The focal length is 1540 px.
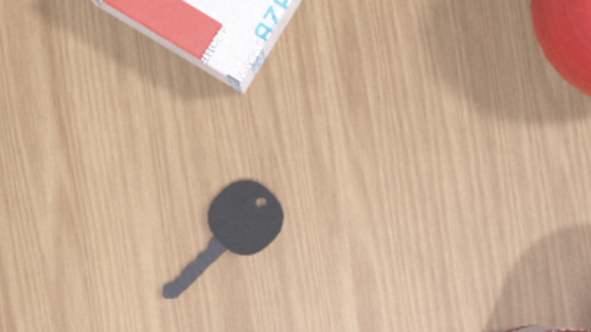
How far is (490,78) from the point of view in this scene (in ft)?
1.94

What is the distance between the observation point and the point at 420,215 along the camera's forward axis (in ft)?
1.92

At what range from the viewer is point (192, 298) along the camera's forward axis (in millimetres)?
585

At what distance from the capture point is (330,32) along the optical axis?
59.3 centimetres
